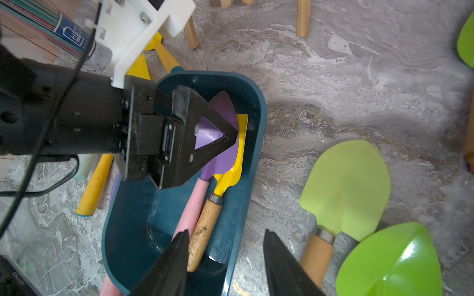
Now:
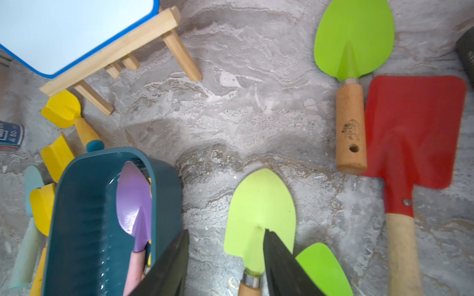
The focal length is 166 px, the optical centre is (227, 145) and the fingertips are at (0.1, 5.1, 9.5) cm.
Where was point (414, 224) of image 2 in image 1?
out of view
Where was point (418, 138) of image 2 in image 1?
out of view
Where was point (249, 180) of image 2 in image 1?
[342, 148]
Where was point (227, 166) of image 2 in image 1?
[316, 128]
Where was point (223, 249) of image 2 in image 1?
[294, 203]
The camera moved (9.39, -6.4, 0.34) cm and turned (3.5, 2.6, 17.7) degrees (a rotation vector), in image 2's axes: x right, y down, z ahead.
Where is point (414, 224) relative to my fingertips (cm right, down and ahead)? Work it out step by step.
In image 1: out of view, so can't triangulate
Depth by eye ≈ 13.3 cm
Right of the camera ≈ 15.0 cm
Down from the camera ≈ 5.9 cm
Offset = (right, down, depth) - fingertips = (15.0, 5.9, 13.3) - (0.1, 5.1, 9.5) = (14.9, 0.8, 3.8) cm
Between the fingers? no
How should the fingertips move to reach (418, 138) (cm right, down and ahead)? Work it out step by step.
In image 1: out of view, so can't triangulate
Depth by eye ≈ 14.8 cm
Right of the camera = (x - centre x) × depth / focal length = (418 - 227) × 14.8 / 166 = 17.0 cm
Down from the camera = (y - centre y) × depth / focal length = (138 - 145) × 14.8 / 166 = -0.6 cm
Offset = (right, down, depth) - fingertips = (17.0, -0.6, 14.8) - (0.1, 5.1, 9.5) = (16.9, -5.7, 5.3) cm
Between the fingers? no
